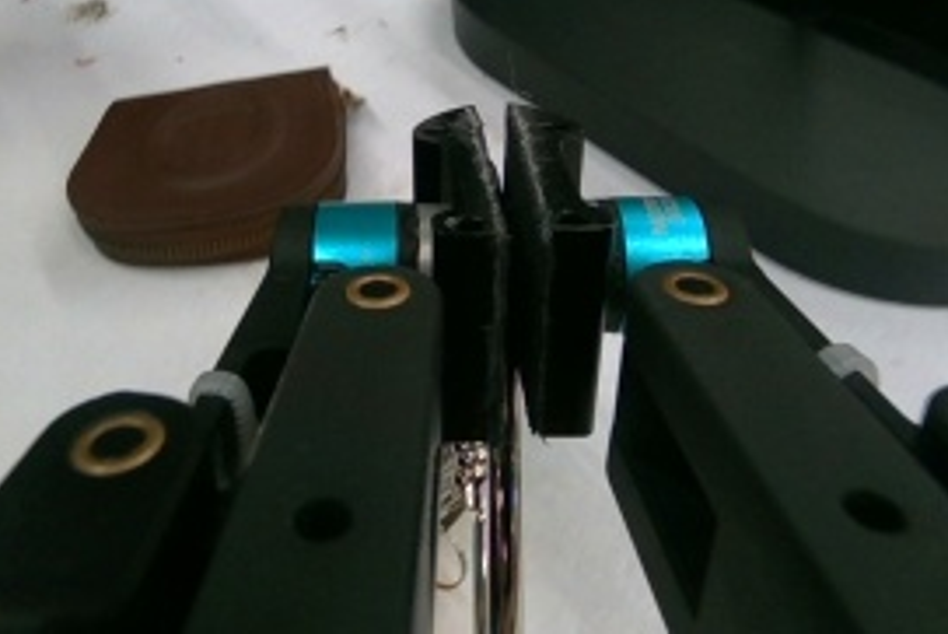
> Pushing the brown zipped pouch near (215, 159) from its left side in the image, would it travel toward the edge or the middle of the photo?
The middle.
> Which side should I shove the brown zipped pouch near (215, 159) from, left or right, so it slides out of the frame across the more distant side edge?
Left.
